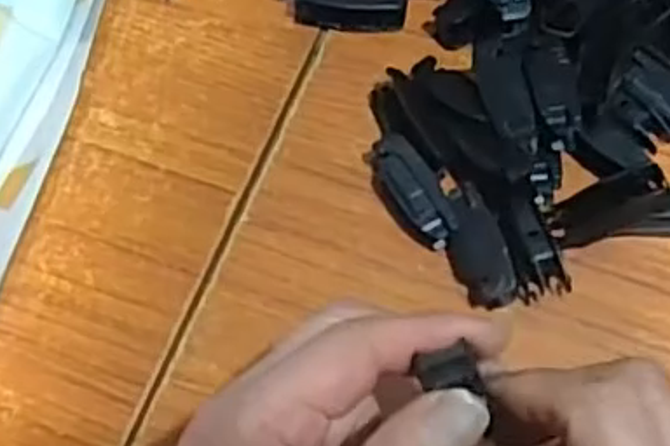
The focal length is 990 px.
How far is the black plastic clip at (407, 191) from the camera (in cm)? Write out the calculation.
Edges: (374, 143), (447, 243)
True size ≈ 5.0 cm
Apparent size = √((447 - 374)² + (243 - 143)²) = 124 px
Distance = focal length · true size / apparent size = 990 · 5.0 / 124 = 39.9 cm
